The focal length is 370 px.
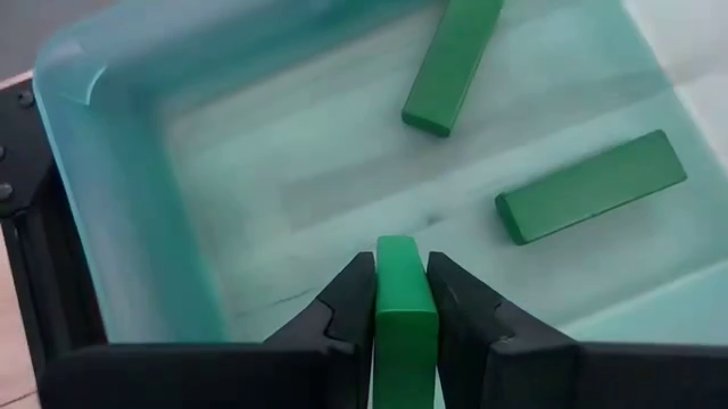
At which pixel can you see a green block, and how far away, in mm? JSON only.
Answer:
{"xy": [403, 312], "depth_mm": 75}

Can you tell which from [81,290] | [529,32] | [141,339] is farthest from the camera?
[529,32]

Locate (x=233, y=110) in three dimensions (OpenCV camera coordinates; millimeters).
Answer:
(-68, -50, 188)

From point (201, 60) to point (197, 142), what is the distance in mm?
42

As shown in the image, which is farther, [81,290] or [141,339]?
[81,290]

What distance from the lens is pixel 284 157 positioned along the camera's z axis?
0.183 metres

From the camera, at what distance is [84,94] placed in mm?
148

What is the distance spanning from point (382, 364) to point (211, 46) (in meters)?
0.151

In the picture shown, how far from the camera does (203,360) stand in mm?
35

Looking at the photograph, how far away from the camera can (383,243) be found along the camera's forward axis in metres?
0.113

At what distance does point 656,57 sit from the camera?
17.6 cm

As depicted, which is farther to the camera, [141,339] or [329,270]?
[329,270]

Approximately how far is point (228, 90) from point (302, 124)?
4.1 cm

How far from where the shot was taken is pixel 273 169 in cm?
18.3

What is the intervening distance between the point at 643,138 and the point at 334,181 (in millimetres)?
136

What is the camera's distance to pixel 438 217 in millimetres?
174

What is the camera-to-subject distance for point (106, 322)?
11.8 centimetres

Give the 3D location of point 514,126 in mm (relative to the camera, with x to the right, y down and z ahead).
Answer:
(71, -39, 176)
